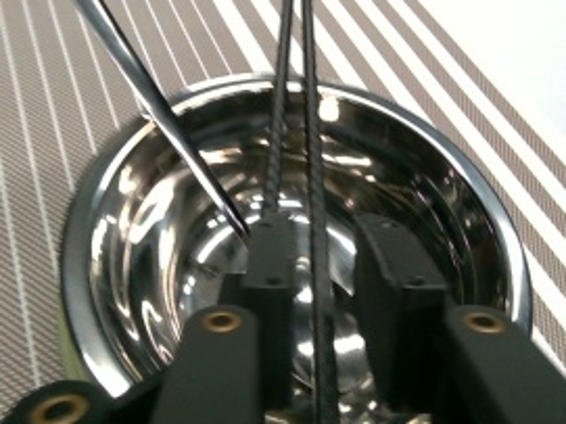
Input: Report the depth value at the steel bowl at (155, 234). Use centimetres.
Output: approximately 15.5 centimetres
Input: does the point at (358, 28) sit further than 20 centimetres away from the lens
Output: yes
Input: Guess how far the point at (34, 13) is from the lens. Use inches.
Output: approximately 9.7 inches
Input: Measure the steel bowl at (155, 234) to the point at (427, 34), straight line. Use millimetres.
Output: approximately 224 millimetres
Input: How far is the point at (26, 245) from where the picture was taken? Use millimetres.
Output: approximately 175 millimetres
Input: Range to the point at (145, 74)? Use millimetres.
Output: approximately 148 millimetres
